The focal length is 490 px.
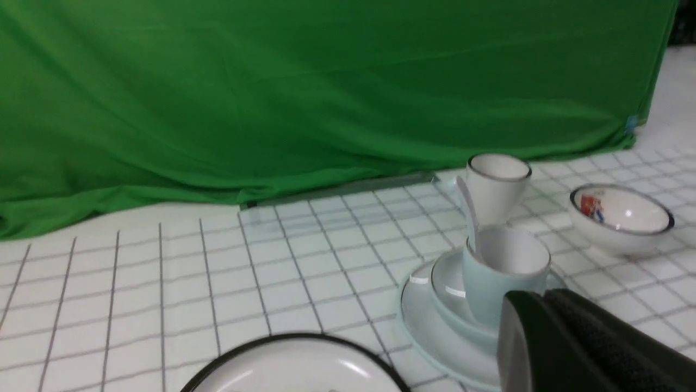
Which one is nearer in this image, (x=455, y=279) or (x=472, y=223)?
(x=472, y=223)

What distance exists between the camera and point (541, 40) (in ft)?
2.421

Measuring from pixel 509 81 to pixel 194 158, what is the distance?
47.5cm

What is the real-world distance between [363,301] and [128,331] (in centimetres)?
22.4

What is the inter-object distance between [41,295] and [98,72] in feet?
0.851

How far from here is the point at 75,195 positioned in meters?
0.610

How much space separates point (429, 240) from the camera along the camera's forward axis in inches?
23.69

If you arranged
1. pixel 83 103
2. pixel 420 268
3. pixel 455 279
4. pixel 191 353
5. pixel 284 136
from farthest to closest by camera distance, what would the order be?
pixel 284 136 > pixel 83 103 > pixel 420 268 > pixel 455 279 > pixel 191 353

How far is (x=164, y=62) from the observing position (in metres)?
0.589

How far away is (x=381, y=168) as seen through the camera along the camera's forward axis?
73.4 cm

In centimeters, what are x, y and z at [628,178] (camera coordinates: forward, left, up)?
(77.1, -43.6, 3.6)

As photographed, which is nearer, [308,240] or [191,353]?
[191,353]

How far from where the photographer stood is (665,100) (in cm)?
111.0

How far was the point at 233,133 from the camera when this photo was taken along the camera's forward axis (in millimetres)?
650

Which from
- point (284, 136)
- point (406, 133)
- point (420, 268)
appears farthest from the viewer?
point (406, 133)

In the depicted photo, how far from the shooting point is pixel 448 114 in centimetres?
74.0

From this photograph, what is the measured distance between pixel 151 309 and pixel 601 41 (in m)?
0.746

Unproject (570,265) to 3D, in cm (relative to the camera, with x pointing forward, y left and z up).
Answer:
(57.3, -25.7, -7.4)

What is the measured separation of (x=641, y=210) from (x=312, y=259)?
407 millimetres

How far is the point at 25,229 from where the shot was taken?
57.4cm

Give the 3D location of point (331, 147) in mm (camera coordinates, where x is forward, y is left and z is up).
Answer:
(697, 26, 78)

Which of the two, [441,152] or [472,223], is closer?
[472,223]

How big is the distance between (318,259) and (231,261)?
9.7cm
